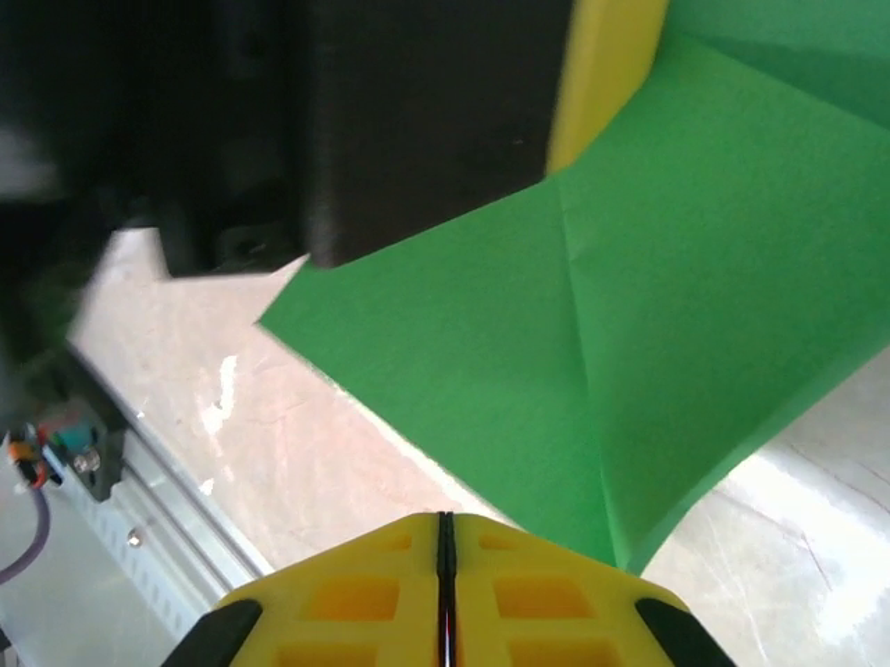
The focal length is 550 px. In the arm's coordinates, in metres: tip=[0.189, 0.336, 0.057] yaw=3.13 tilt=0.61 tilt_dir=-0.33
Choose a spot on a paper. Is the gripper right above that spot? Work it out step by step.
Paper: at (655, 292)
Where the gripper would land: (535, 455)
Offset right in the image ≈ 0.022 m
Offset up in the image ≈ 0.037 m
Image right, in the arm's axes = (cos(yaw), sin(yaw)) = (cos(3.13), sin(3.13)) = (-1.000, 0.012)
Image up, in the arm's axes = (-sin(yaw), cos(yaw)) = (-0.012, -1.000)
Move = offset right × image right + offset up × image up = 0.022 × (-1.000, 0.012) + 0.037 × (-0.012, -1.000) = (-0.022, -0.037) m
New position = tip + move = (0.189, 0.336) + (-0.022, -0.037) = (0.167, 0.299) m
Distance to move = √((-0.022)² + (-0.037)²) = 0.043 m
Lined up (within 0.02 m)? 0.043 ≥ 0.02, so no
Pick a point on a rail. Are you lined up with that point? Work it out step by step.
Rail: at (155, 542)
Where the gripper would land: (535, 455)
Offset right in the image ≈ -0.228 m
Offset up in the image ≈ -0.127 m
Image right, in the arm's axes = (cos(yaw), sin(yaw)) = (cos(3.13), sin(3.13)) = (-1.000, 0.012)
Image up, in the arm's axes = (-sin(yaw), cos(yaw)) = (-0.012, -1.000)
Move = offset right × image right + offset up × image up = -0.228 × (-1.000, 0.012) + (-0.127) × (-0.012, -1.000) = (0.230, 0.124) m
New position = tip + move = (0.189, 0.336) + (0.230, 0.124) = (0.419, 0.460) m
Distance to move = √(0.230² + 0.124²) = 0.261 m
Lined up (within 0.02 m)? 0.261 ≥ 0.02, so no
